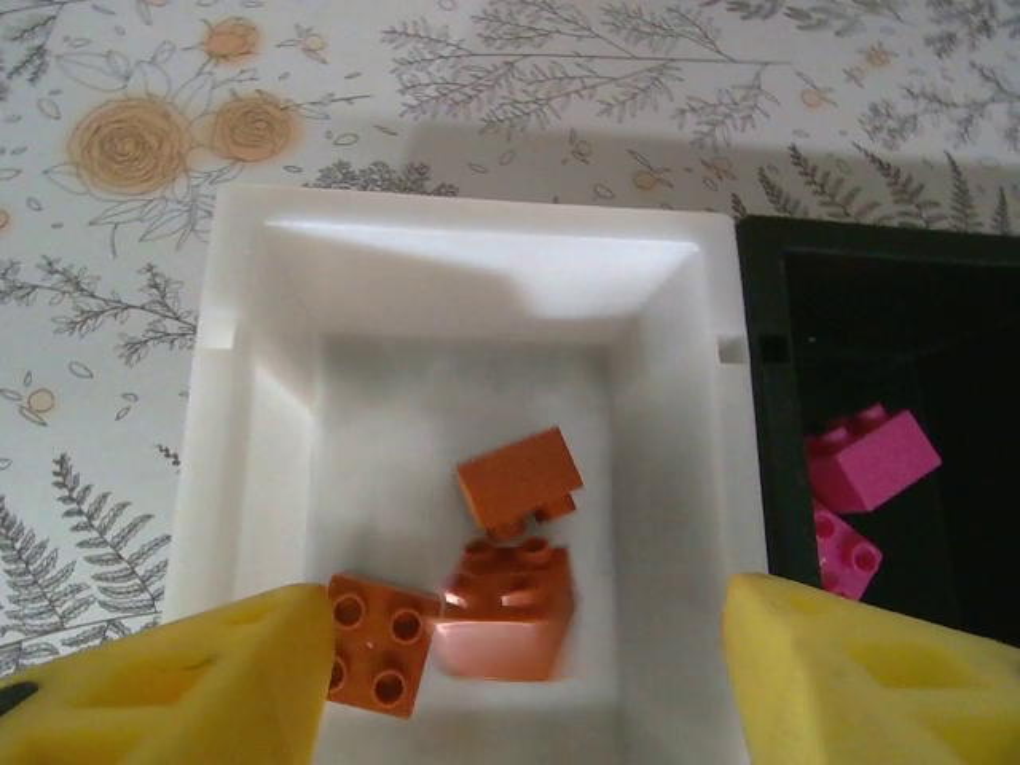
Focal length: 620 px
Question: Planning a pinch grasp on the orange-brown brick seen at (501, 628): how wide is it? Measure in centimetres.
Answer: 3.3 centimeters

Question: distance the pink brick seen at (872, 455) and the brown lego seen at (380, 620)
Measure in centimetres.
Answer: 15.4 centimeters

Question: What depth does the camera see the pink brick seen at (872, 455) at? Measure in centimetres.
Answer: 18.9 centimeters

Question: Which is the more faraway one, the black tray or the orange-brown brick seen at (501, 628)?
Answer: the black tray

